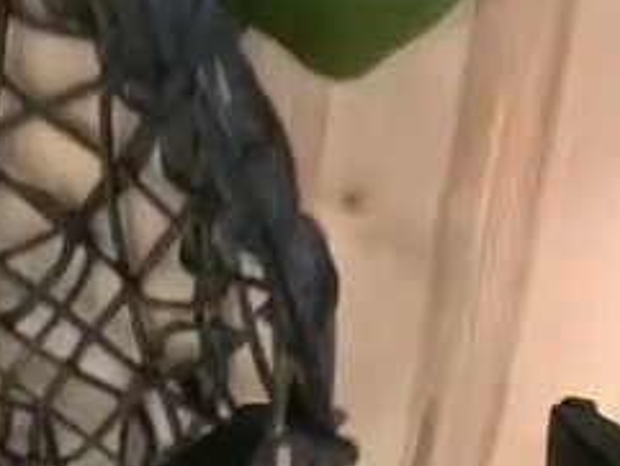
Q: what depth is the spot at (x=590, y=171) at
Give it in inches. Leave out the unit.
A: 7.6
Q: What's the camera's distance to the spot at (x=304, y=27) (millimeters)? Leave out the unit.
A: 197
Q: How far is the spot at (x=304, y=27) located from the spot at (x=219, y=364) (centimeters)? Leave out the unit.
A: 9.2
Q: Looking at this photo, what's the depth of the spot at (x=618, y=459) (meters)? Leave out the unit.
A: 0.083
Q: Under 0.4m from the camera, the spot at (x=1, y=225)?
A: yes
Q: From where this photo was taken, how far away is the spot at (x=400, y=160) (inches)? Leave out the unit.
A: 8.0
